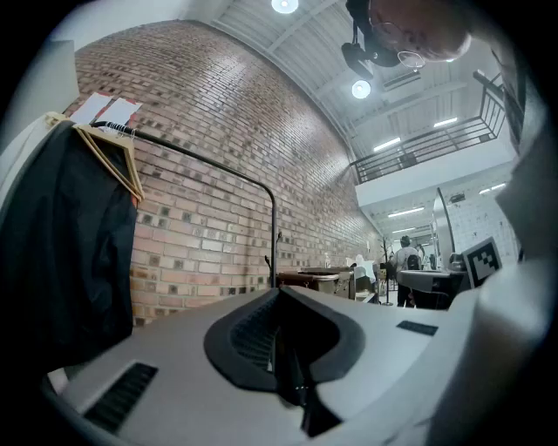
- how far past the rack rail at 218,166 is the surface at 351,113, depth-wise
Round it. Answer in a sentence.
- I'd say 3.2 m.
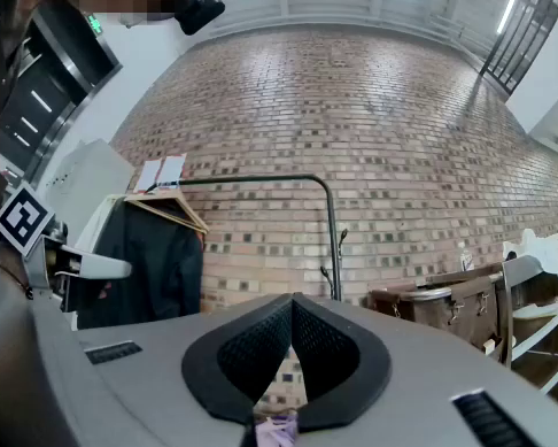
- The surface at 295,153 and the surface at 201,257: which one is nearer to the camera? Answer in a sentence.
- Pretty sure it's the surface at 201,257.
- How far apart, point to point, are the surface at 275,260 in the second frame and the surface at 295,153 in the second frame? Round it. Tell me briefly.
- About 0.7 m, straight-line.
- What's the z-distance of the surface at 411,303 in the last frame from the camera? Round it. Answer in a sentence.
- It's about 0.4 m away.
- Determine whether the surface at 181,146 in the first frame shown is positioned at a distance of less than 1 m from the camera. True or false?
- true
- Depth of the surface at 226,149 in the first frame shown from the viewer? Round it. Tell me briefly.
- Somewhere near 0.8 m.
